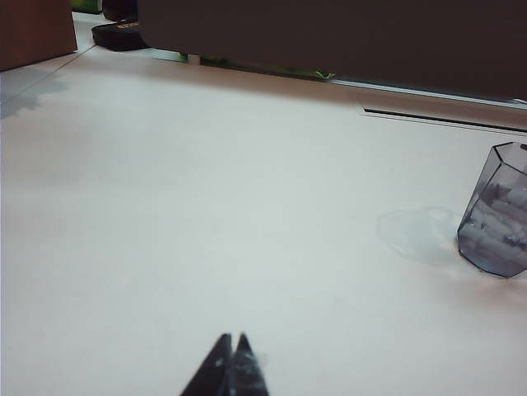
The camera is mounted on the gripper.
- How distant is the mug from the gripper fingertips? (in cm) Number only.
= 30.5
